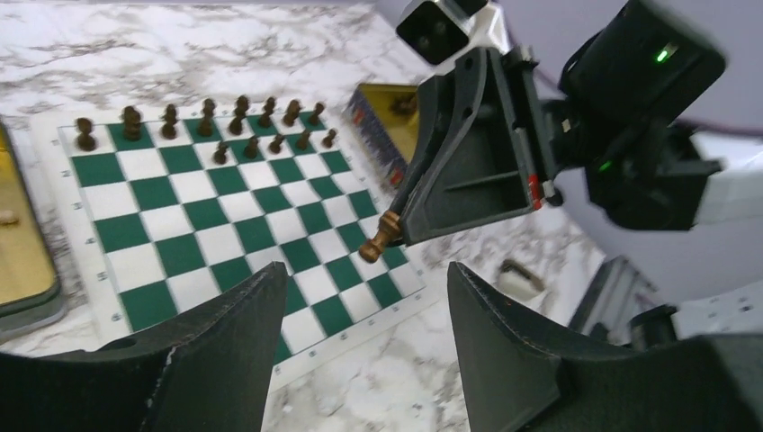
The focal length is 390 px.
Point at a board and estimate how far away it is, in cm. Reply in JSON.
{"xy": [178, 220], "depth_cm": 37.8}
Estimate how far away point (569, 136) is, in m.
0.26
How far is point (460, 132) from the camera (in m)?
0.21
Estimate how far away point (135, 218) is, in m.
0.36
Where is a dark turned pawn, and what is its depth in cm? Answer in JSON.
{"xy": [273, 148], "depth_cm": 47.9}
